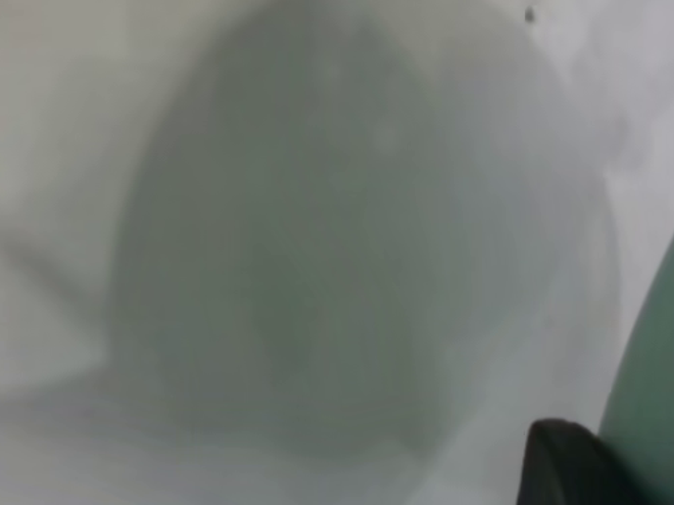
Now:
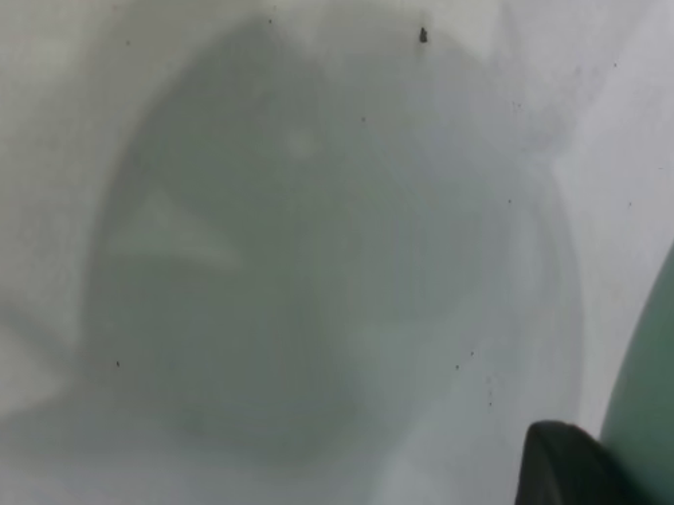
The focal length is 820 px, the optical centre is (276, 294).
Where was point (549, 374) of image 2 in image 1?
[621, 352]
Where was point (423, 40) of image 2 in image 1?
[529, 19]
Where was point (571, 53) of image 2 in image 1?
[664, 46]
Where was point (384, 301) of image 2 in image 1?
[479, 262]
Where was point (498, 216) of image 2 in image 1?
[587, 195]
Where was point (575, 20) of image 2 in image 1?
[669, 16]
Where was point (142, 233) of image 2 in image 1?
[277, 170]
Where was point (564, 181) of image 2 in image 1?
[649, 169]
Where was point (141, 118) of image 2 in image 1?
[285, 64]
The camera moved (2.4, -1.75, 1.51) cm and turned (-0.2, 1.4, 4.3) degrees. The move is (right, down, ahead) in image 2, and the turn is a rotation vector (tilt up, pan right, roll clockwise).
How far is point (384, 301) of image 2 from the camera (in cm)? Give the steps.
Match in image 1: (479, 262)
Lens distortion: small
With the camera's turn undone = (479, 262) rotated by (0.2, -1.4, -4.3) degrees = (455, 245)
Disparity in x = 455 - 384 = 71 px
Pixels from centre = 455 - 276 = 179 px
Depth = (focal length * move right - pixels from centre * move ahead) / disparity = (820 * 2.4 - 179 * 1.51) / 71 = (1968 - 270.29) / 71 = 1697.71 / 71 = 23.9 cm
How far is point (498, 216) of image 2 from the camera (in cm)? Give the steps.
Match in image 1: (587, 195)
Lens distortion: small
With the camera's turn undone = (587, 195) rotated by (0.2, -1.4, -4.3) degrees = (556, 171)
Disparity in x = 556 - 498 = 58 px
Pixels from centre = 556 - 276 = 280 px
Depth = (focal length * move right - pixels from centre * move ahead) / disparity = (820 * 2.4 - 280 * 1.51) / 58 = (1968 - 422.8) / 58 = 1545.2 / 58 = 26.6 cm
